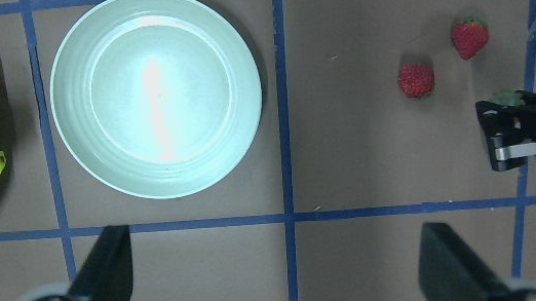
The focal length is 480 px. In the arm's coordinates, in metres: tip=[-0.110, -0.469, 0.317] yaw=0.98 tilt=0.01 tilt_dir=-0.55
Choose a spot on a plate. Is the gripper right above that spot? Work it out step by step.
Plate: at (155, 88)
Where the gripper would land: (259, 90)
Error right in the picture ≈ -0.100 m
Error up in the picture ≈ 0.002 m
Picture right, in the arm's axes = (cos(yaw), sin(yaw)) = (cos(0.98), sin(0.98)) = (0.557, 0.830)
Picture up, in the arm's axes = (-sin(yaw), cos(yaw)) = (-0.830, 0.557)
Move = error right × picture right + error up × picture up = -0.100 × (0.557, 0.830) + 0.002 × (-0.830, 0.557) = (-0.057, -0.082) m
Goal = tip + move = (-0.110, -0.469) + (-0.057, -0.082) = (-0.167, -0.551) m
Length of the move = √((-0.057)² + (-0.082)²) = 0.100 m
Lined up (within 0.02 m)? 0.100 ≥ 0.02, so no
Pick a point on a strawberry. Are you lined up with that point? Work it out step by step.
Strawberry: at (470, 36)
Where the gripper would land: (259, 90)
Error right in the picture ≈ 0.188 m
Error up in the picture ≈ 0.048 m
Picture right, in the arm's axes = (cos(yaw), sin(yaw)) = (cos(0.98), sin(0.98)) = (0.557, 0.830)
Picture up, in the arm's axes = (-sin(yaw), cos(yaw)) = (-0.830, 0.557)
Move = error right × picture right + error up × picture up = 0.188 × (0.557, 0.830) + 0.048 × (-0.830, 0.557) = (0.065, 0.183) m
Goal = tip + move = (-0.110, -0.469) + (0.065, 0.183) = (-0.045, -0.286) m
Length of the move = √(0.065² + 0.183²) = 0.194 m
Lined up (within 0.02 m)? 0.194 ≥ 0.02, so no
